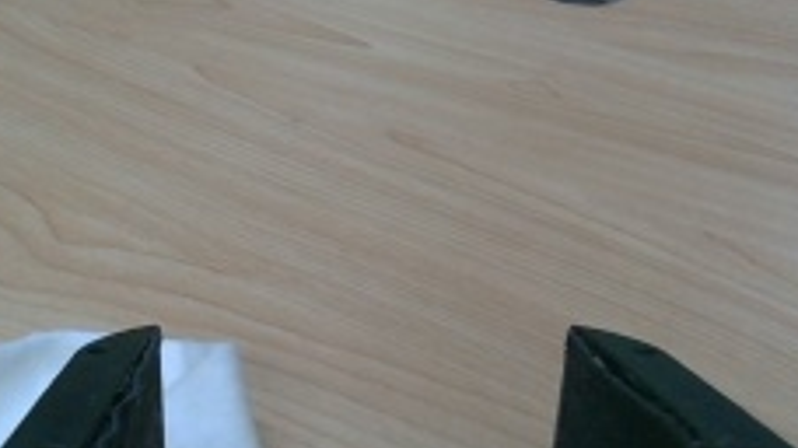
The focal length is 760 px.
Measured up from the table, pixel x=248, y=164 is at 0.0 centimeters.
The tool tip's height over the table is 8.3 centimeters.
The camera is 17.4 centimeters above the table.
